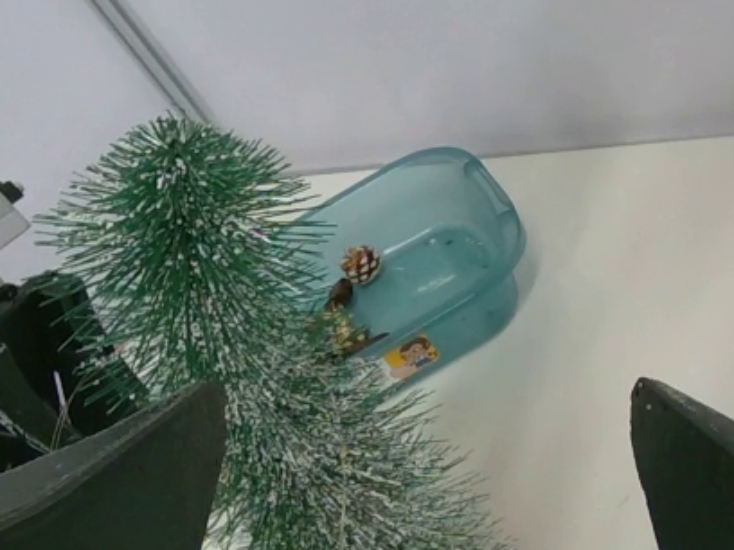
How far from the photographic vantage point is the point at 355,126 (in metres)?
0.933

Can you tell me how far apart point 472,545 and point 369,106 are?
66.6 cm

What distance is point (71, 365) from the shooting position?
0.351 m

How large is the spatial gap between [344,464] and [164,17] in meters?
0.829

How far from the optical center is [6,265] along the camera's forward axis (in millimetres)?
874

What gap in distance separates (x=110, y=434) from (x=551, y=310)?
21.68 inches

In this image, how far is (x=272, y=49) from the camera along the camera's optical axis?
2.937 ft

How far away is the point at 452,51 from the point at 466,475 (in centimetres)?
45.8

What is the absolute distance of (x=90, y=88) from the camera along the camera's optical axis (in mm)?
951

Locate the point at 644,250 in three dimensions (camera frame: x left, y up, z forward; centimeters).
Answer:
(-25.1, 2.2, 61.6)

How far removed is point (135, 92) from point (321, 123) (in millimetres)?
259

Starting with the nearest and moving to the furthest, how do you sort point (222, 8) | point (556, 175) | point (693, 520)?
1. point (693, 520)
2. point (556, 175)
3. point (222, 8)

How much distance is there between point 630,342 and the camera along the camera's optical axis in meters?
0.558

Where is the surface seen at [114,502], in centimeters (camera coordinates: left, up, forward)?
(3.5, -3.2, 10.0)

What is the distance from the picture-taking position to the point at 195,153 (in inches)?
7.21

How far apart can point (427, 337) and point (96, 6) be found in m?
0.654

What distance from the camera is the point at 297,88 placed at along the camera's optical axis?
0.930 metres

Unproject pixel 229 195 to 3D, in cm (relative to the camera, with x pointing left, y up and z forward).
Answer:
(3.5, 2.0, 18.6)

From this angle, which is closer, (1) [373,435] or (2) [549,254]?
(1) [373,435]

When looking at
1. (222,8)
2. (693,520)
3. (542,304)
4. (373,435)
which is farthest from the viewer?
(222,8)

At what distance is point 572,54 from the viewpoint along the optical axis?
0.701m

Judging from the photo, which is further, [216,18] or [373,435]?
[216,18]

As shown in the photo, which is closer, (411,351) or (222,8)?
(411,351)
